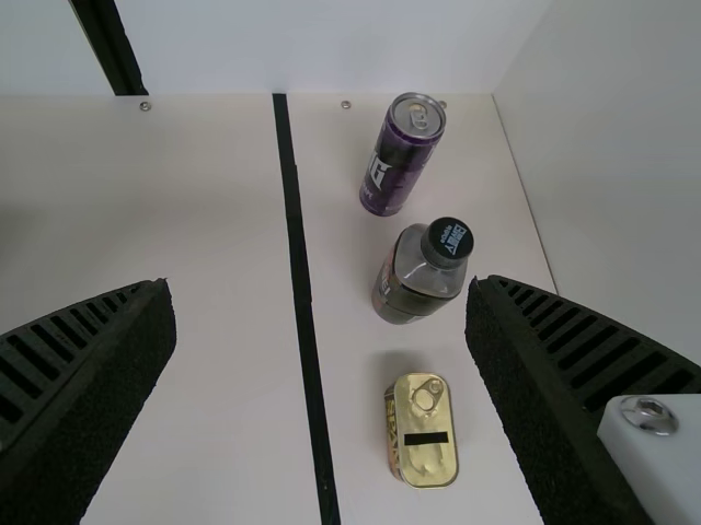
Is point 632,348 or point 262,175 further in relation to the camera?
point 262,175

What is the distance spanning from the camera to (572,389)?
0.239ft

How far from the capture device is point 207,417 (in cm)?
41.5

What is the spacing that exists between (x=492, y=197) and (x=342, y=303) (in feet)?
0.830

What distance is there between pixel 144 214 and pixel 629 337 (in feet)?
1.631

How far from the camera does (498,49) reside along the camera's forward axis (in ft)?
1.857

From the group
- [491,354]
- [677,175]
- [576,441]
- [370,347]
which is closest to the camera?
[576,441]

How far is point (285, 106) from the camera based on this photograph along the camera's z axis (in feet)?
1.868

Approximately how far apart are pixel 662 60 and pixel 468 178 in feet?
0.790

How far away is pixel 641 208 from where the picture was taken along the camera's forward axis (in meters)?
0.406

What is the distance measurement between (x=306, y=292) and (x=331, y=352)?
7.2 cm

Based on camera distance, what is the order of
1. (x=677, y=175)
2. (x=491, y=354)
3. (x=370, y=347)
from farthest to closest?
(x=370, y=347), (x=677, y=175), (x=491, y=354)

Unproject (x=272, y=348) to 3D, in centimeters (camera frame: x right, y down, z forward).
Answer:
(-8.2, 9.0, 44.9)

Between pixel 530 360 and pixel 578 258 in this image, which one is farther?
pixel 578 258

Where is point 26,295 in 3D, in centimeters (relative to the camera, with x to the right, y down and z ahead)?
(-32.8, 3.4, 43.0)

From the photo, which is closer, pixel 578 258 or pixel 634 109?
pixel 634 109

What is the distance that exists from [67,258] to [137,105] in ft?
0.698

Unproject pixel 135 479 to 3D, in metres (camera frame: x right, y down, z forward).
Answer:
(-0.196, 0.198, 0.386)

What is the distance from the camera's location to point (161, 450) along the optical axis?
1.306 ft

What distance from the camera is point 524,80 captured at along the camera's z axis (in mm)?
565

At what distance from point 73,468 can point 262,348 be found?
38.5 cm

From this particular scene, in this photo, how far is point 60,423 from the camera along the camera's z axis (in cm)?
6.6

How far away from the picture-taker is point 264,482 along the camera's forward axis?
0.402 m
